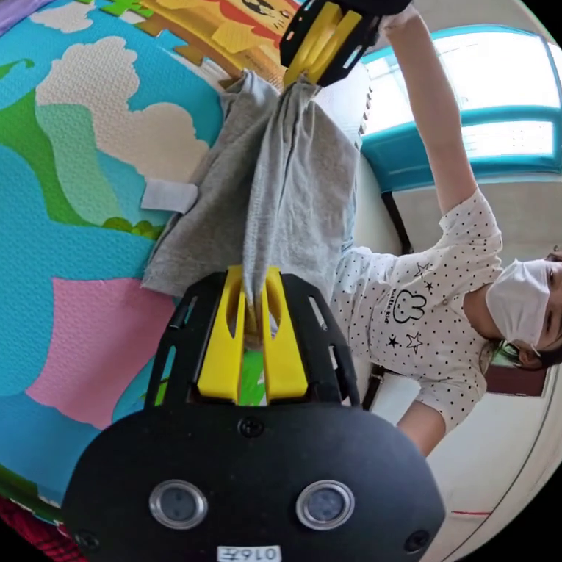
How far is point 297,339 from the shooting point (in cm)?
8.1

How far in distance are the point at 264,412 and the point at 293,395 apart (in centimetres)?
1.5

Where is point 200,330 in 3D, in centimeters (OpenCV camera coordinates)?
(-3.2, 2.0, 7.8)

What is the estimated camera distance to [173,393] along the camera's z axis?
0.186ft

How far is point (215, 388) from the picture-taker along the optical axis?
0.06 m

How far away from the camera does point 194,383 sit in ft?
0.20

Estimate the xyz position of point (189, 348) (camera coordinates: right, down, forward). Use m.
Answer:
(-0.034, 0.026, 0.071)

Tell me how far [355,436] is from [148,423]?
5.8cm

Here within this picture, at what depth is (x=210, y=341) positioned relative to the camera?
0.07 metres

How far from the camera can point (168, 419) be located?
46mm

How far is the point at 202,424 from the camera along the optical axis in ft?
0.15

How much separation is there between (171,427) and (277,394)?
0.03 metres

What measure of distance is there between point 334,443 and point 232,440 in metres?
0.03

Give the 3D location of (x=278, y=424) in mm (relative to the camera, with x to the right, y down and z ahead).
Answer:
(0, 39, 49)

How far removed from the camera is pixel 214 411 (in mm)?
50

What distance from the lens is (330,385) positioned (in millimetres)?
65

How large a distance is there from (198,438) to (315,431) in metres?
0.03
